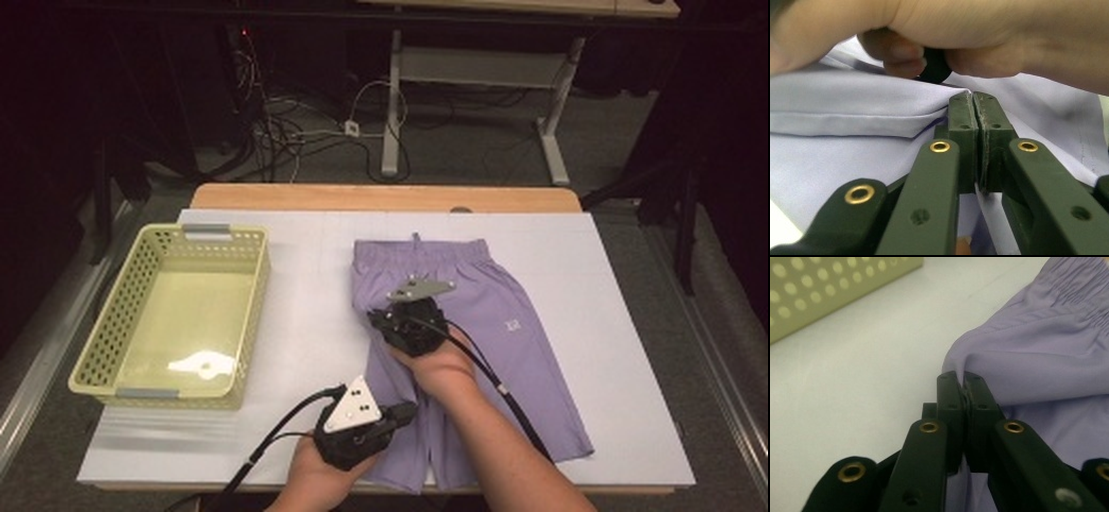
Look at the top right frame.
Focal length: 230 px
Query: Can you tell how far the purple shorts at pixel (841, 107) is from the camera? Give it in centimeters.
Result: It's about 12.4cm away.
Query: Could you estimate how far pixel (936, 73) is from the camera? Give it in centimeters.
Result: It's 13.8cm away.
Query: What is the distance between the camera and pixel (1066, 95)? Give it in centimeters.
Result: The camera is 18.5cm from pixel (1066, 95).
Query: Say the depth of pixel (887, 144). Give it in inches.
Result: Its depth is about 5.3in.
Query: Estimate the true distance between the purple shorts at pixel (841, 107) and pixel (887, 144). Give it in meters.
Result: roughly 0.031m
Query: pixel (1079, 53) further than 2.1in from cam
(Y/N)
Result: Y.
